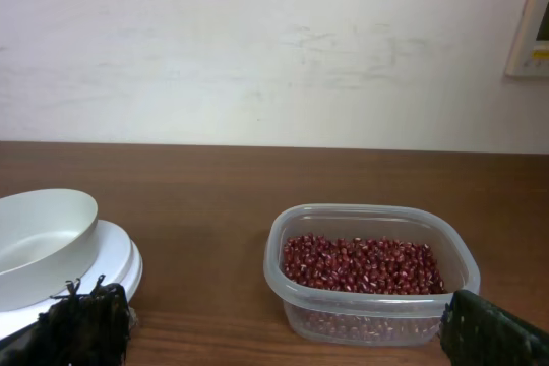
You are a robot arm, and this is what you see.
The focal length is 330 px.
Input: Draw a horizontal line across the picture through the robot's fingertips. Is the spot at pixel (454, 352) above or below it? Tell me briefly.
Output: The spot at pixel (454, 352) appears below the robot's fingertips in the picture.
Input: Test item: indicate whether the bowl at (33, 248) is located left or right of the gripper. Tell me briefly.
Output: Hmm, left.
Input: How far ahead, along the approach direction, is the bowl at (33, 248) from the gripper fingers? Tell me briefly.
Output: 18.2 cm ahead.
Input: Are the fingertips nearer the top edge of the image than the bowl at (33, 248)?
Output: No.
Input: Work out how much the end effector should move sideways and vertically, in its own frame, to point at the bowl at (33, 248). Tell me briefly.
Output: You'd move 24.6 cm left and 11.5 cm down.
